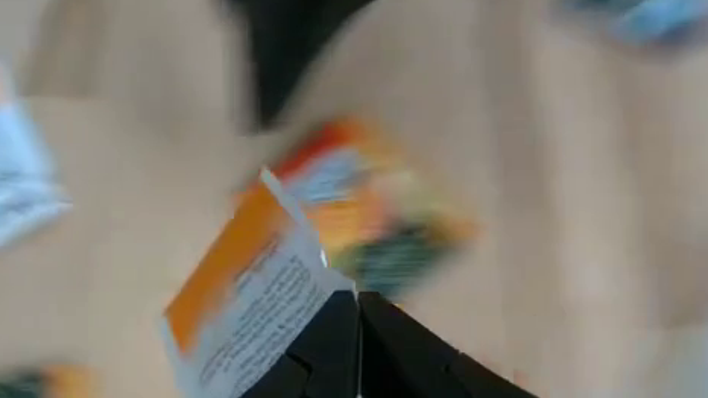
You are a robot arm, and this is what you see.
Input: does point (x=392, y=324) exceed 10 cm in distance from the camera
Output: no
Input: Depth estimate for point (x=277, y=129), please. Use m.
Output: Maybe 0.221 m.
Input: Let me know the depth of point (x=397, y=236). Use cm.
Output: About 20.9 cm from the camera.
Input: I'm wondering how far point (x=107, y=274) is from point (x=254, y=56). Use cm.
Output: It's about 10.3 cm.
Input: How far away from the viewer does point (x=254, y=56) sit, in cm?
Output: That's 16.8 cm.
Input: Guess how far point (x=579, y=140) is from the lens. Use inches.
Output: About 9.6 in.
